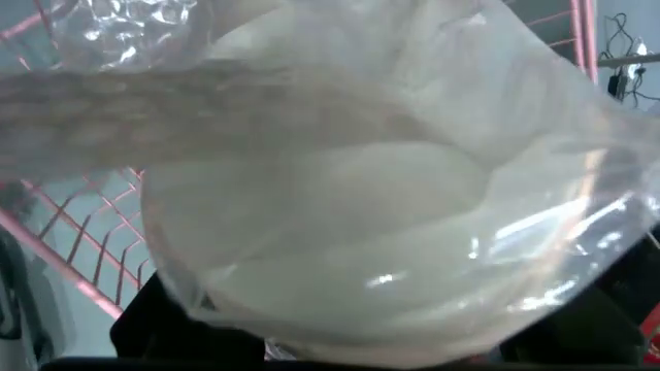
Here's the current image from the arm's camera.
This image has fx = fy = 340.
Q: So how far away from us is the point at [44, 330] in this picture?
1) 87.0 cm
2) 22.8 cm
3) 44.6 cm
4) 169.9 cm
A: 1
